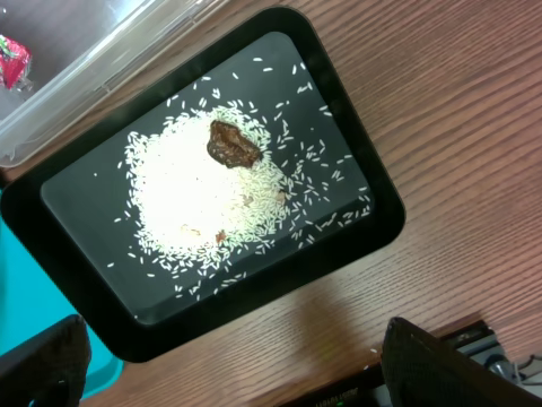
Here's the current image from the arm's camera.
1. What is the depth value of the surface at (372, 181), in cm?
approximately 30.5 cm
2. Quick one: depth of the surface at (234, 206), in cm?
approximately 30.9 cm
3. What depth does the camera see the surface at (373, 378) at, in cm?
approximately 35.5 cm
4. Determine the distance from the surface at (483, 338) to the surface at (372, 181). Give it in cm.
approximately 17.6 cm
